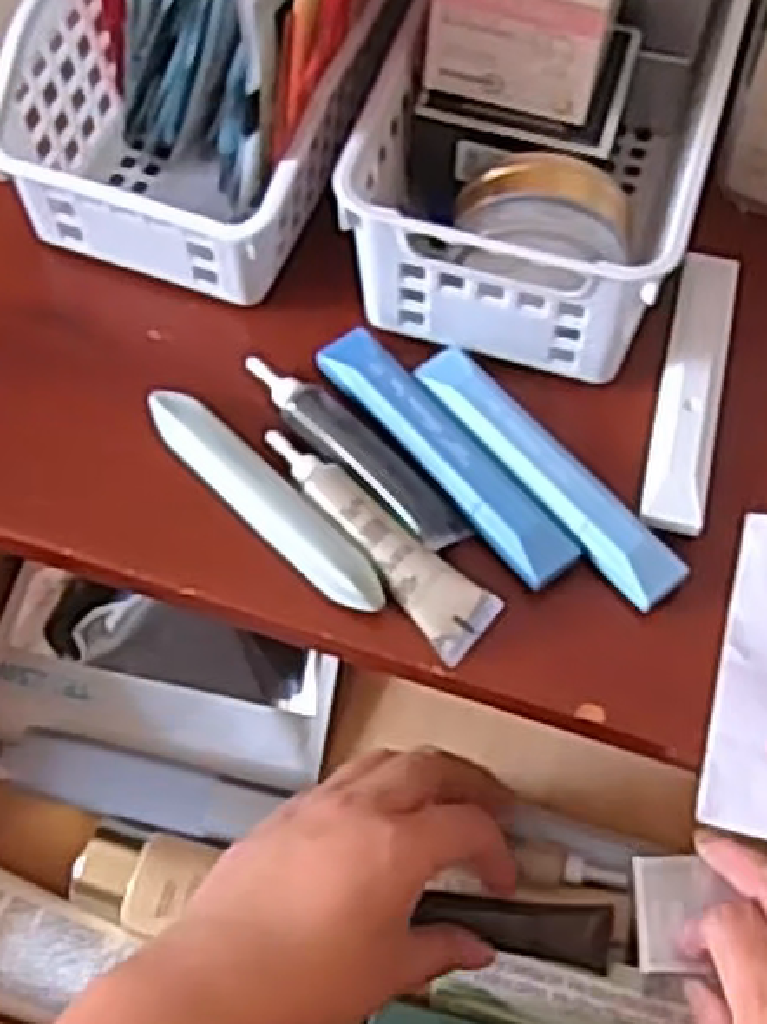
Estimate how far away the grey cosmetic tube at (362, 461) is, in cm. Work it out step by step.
Edges: (250, 355), (459, 543)
Actual size ≈ 10.5 cm
Apparent size = √((459 - 250)² + (543 - 355)²) = 281 px
Focal length ≈ 1340 px
Distance from the camera = focal length × actual size / apparent size = 1340 × 10.5 / 281 = 50.1 cm
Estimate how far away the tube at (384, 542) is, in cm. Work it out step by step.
Edges: (273, 429), (462, 660)
Actual size ≈ 10.8 cm
Apparent size = √((462 - 273)² + (660 - 429)²) = 298 px
Distance from the camera = focal length × actual size / apparent size = 1340 × 10.8 / 298 = 48.6 cm
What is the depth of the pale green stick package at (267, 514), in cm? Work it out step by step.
Edges: (150, 394), (383, 610)
Actual size ≈ 11.7 cm
Apparent size = √((383 - 150)² + (610 - 394)²) = 318 px
Distance from the camera = focal length × actual size / apparent size = 1340 × 11.7 / 318 = 49.3 cm
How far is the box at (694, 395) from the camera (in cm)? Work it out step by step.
Edges: (710, 255), (669, 533)
Actual size ≈ 10.9 cm
Apparent size = √((710 - 669)² + (533 - 255)²) = 281 px
Distance from the camera = focal length × actual size / apparent size = 1340 × 10.9 / 281 = 52.0 cm
